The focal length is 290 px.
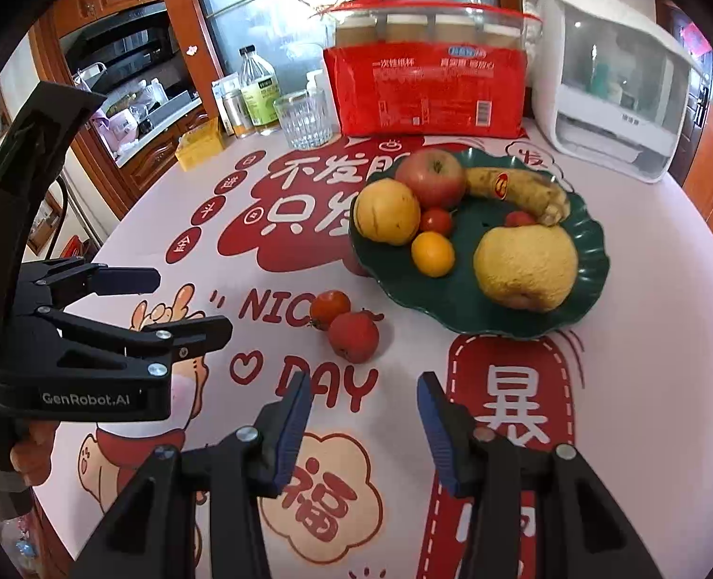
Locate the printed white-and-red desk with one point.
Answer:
(646,356)

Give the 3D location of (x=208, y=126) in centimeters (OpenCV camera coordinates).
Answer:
(-33.9, -37.7, 52.3)

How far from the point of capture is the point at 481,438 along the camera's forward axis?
0.240ft

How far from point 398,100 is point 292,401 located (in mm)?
396

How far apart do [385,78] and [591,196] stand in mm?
309

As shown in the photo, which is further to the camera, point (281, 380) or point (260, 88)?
point (260, 88)

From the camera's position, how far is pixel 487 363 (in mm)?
177

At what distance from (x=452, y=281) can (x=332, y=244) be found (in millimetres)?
116

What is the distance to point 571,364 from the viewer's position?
6.34 inches

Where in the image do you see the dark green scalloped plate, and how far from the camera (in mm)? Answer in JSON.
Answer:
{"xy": [585, 243], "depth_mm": 196}

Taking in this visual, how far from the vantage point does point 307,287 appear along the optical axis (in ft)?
0.795

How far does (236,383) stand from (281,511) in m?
0.101

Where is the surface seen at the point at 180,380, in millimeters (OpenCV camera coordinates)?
(-154, 76, 207)

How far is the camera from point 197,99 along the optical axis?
48.82 inches

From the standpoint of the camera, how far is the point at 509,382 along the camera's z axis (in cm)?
16.5

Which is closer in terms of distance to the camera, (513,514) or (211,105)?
(513,514)

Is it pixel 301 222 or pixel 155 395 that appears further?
pixel 301 222

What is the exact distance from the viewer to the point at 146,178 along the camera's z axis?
1.071 meters

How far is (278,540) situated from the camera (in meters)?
0.126
